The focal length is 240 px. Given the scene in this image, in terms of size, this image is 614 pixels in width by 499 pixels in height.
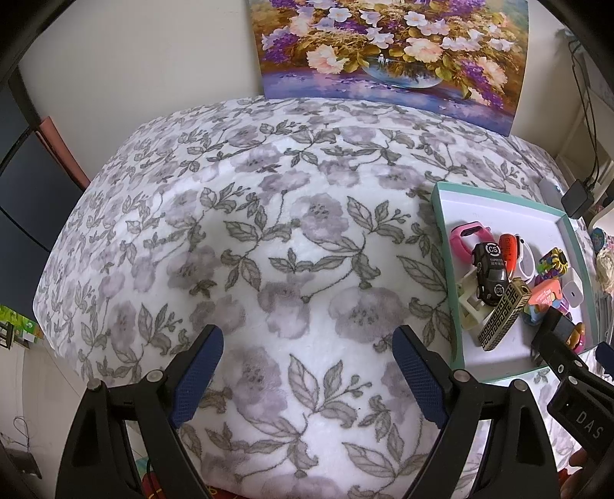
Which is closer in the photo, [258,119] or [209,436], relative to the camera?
[209,436]

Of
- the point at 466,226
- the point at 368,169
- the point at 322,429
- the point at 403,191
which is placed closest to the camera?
the point at 322,429

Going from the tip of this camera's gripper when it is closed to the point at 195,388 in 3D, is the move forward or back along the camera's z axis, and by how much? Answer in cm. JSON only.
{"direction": "back", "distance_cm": 5.4}

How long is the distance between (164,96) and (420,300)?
0.850 meters

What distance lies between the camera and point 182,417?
6.2 cm

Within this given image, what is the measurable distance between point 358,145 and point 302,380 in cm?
33.8

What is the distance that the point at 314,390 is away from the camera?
193mm

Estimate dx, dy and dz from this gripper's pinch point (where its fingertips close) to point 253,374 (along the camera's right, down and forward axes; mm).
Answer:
(-50, 71, 75)

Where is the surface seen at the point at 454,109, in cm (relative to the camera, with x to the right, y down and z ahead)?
(32.6, -33.7, 35.7)

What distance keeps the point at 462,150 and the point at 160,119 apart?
0.812 meters

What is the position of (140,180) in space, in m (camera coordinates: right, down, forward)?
(-0.350, -0.175, 0.385)

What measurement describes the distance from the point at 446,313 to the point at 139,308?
36.6 centimetres

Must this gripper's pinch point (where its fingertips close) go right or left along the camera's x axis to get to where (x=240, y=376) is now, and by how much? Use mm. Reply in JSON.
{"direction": "left", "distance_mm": 64}

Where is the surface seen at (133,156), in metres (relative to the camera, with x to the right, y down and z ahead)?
(-0.461, -0.287, 0.454)

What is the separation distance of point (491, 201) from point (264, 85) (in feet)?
1.724

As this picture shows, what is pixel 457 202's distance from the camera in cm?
26.7

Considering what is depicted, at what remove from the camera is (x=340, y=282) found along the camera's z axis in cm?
24.0

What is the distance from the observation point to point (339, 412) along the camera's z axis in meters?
0.181

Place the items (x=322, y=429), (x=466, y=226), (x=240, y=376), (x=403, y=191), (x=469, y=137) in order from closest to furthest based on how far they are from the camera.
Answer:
(x=322, y=429) → (x=240, y=376) → (x=466, y=226) → (x=403, y=191) → (x=469, y=137)

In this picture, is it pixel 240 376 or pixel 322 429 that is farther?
pixel 240 376

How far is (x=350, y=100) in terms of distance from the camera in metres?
0.418

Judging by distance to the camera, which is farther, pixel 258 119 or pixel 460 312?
pixel 258 119

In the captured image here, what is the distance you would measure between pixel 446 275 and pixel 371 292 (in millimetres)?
86

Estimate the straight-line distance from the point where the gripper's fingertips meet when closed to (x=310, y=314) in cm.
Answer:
9.9

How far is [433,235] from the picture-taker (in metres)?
0.252

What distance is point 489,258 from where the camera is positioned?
17.8 centimetres

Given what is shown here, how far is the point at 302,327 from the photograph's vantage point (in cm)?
22.3
